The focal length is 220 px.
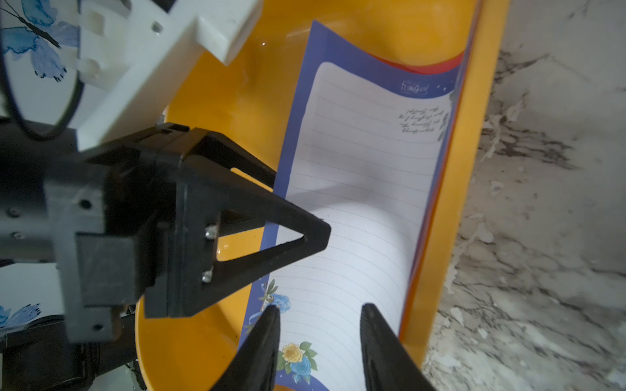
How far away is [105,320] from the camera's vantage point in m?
0.077

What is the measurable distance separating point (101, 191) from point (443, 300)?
17.6 cm

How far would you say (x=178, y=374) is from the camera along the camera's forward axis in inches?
8.08

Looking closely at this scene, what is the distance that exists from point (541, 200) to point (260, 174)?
0.156 meters

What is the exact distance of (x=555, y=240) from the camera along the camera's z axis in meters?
0.112

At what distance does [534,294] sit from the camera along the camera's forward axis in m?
0.115

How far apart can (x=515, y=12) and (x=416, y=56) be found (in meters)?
0.053

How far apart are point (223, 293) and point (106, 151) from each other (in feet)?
0.229

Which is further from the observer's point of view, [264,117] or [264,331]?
[264,117]

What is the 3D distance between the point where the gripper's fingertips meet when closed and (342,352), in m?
0.078

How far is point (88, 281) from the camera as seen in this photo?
73 mm

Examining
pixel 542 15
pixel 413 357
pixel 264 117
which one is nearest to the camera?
pixel 413 357

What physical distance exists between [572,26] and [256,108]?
0.727 ft

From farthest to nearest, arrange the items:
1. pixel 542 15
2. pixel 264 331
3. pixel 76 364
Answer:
1. pixel 76 364
2. pixel 542 15
3. pixel 264 331

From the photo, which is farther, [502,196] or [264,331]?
[502,196]

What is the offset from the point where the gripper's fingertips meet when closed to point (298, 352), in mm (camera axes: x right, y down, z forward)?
(-13, 56, 64)

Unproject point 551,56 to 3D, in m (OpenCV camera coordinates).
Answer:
(0.127, -0.069, 0.117)

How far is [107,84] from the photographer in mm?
83

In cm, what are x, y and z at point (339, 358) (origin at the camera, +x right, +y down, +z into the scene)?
(1.7, 10.6, 15.2)

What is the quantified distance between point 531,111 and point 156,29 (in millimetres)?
180

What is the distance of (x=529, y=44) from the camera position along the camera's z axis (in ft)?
0.401

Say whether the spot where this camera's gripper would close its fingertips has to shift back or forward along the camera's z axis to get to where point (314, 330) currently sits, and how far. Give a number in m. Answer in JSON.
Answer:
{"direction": "forward", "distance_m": 0.062}

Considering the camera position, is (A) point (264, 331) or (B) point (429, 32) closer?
(A) point (264, 331)

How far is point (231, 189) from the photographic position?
87mm

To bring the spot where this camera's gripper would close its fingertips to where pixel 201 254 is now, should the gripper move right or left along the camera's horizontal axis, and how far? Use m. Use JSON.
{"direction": "left", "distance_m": 0.047}

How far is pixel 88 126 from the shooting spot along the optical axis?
0.081 meters

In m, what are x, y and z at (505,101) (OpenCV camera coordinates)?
(0.111, -0.050, 0.126)
